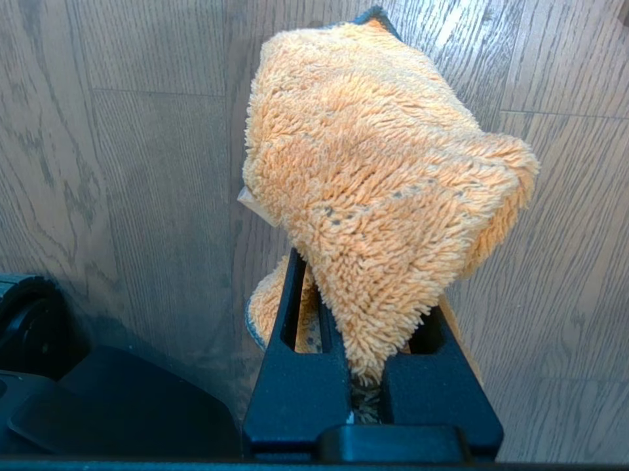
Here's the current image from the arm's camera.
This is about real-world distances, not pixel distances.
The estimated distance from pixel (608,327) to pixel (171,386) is fifty-one centimetres.
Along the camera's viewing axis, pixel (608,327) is forty-eight centimetres out.
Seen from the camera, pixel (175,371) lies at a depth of fifty-three centimetres.
